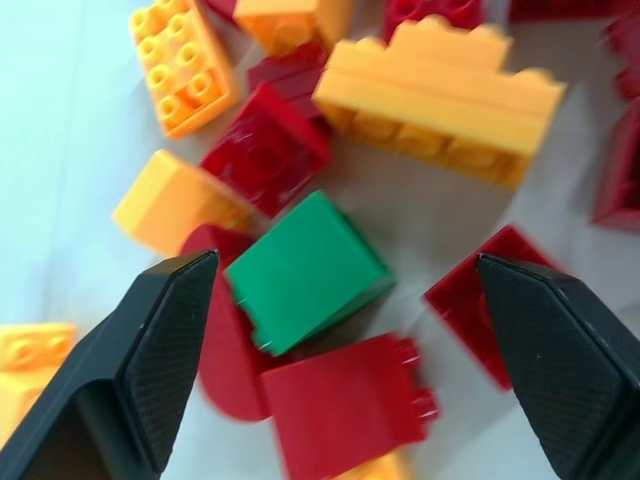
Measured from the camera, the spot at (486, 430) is 106mm away.
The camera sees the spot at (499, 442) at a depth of 104mm.
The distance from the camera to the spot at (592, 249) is 106mm.
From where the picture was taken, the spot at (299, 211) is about 112mm away.
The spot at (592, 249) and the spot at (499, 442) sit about 58mm from each other.
